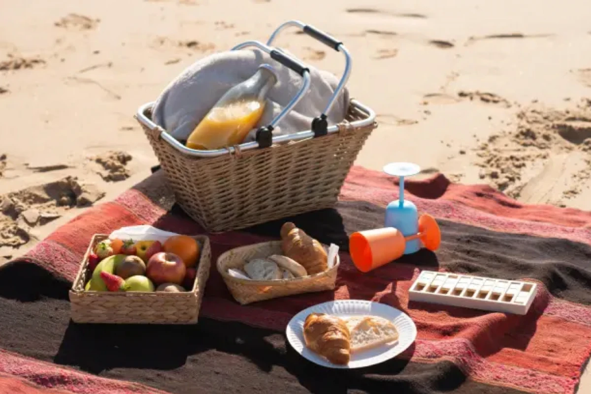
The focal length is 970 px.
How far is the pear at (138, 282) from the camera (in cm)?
266.2
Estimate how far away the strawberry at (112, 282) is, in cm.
263.7
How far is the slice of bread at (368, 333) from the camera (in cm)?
257.0
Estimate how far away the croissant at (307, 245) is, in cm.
283.2
